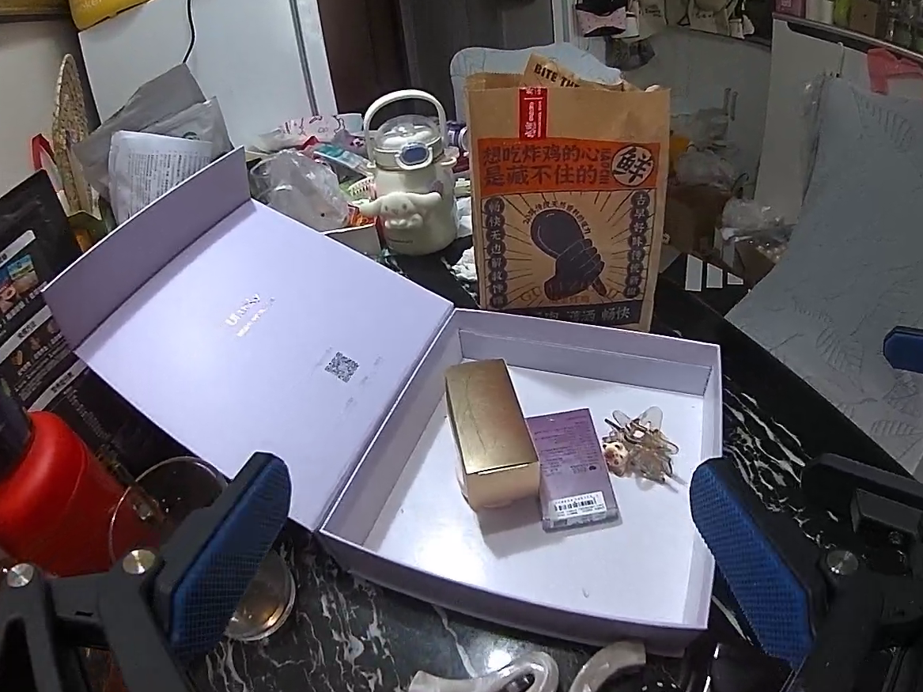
**Relative to the flat purple packet @ (576, 474), does the cream kettle-shaped bottle @ (410, 178) belong to the background or the foreground of the shot?**
the background

**A point one quarter of the way from the flat purple packet @ (576, 474) toward the cream kettle-shaped bottle @ (410, 178) lies on which side of the flat purple packet @ (576, 474), right or left?**
left

**If the two objects switched spots, which would shift left in the camera's view, the cream kettle-shaped bottle @ (410, 178) or the flat purple packet @ (576, 474)?**
the flat purple packet

